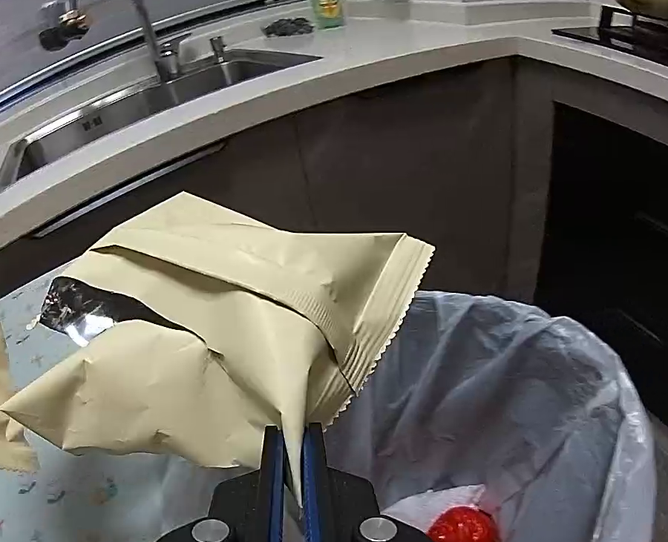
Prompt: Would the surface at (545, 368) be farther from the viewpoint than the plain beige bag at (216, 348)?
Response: Yes.

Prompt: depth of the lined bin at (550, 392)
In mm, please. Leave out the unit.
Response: 286

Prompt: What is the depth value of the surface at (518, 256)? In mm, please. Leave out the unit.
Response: 1103

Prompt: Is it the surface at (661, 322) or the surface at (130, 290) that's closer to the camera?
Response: surface at (130, 290)

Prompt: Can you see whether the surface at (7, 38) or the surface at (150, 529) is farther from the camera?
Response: surface at (7, 38)

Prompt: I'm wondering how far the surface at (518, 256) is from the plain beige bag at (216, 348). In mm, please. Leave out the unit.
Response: 1098

